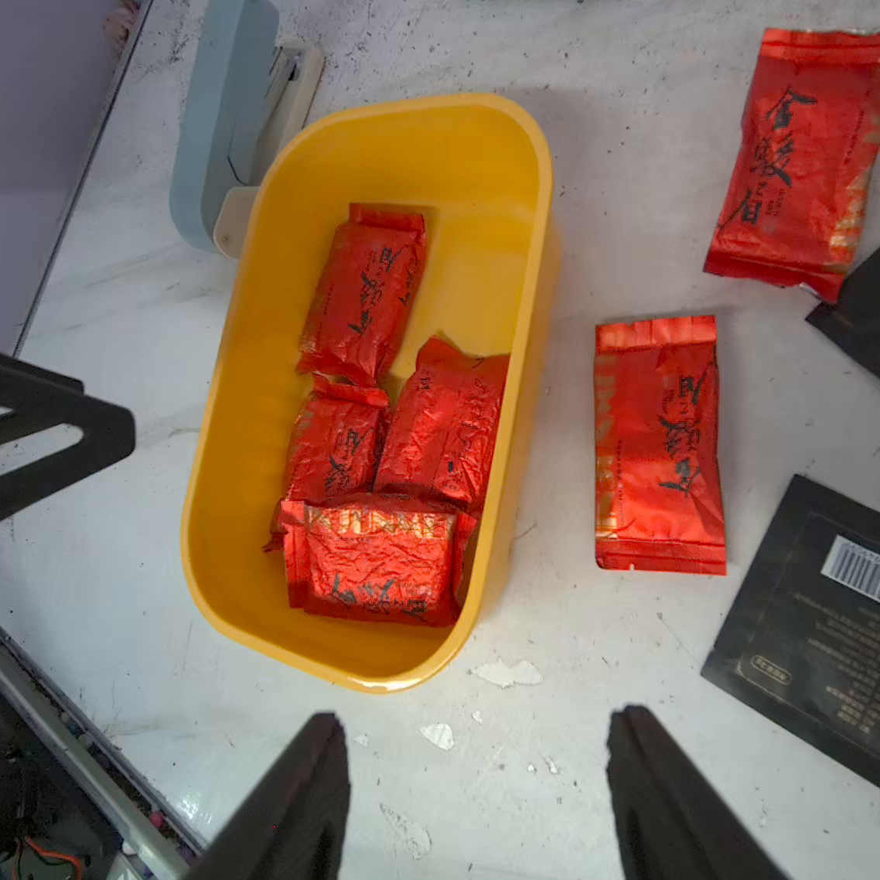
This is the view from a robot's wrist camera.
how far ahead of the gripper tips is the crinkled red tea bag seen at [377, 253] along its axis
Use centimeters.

23.9 cm

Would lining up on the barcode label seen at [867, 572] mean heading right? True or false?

true

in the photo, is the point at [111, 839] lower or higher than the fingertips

lower

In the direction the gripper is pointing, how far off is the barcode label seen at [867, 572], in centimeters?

9.7 cm

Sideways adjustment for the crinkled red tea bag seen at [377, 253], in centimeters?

5.6 cm to the left

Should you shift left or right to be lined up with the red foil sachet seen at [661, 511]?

right

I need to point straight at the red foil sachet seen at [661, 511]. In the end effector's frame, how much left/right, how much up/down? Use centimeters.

7.9 cm to the right / 3.8 cm down

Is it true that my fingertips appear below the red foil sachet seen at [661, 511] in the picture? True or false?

true

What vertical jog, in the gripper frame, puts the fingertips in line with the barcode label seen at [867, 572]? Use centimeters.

4.5 cm down

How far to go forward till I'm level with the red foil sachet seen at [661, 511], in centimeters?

12.6 cm

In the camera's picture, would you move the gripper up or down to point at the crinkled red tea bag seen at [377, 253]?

up

